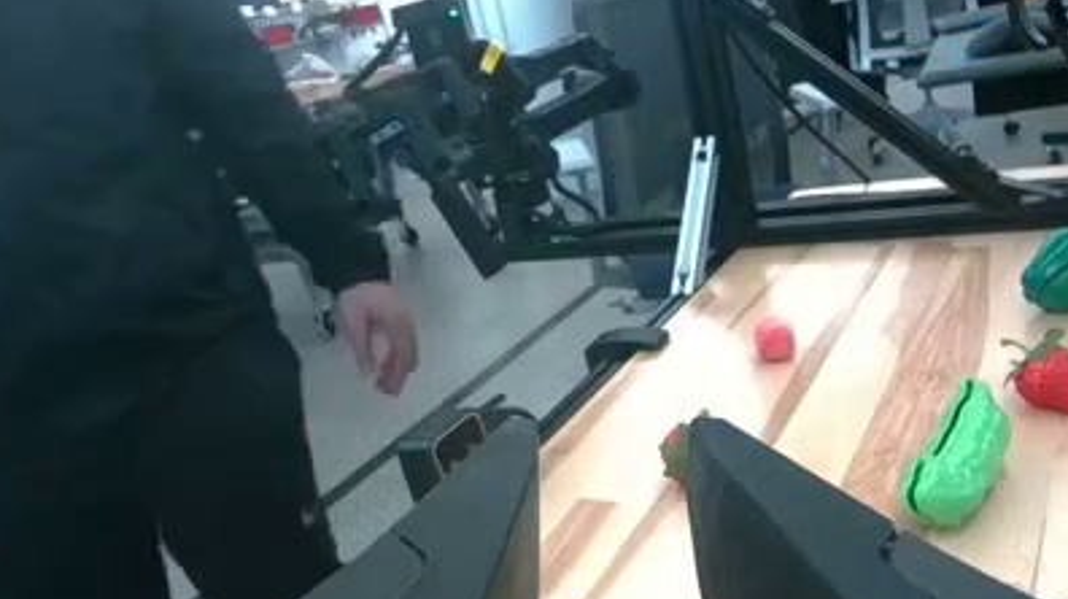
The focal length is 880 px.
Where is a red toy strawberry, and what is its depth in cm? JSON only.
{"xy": [1047, 376], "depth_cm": 43.9}
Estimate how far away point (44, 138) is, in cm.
62.4
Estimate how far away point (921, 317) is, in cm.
58.5
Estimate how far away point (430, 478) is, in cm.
46.9
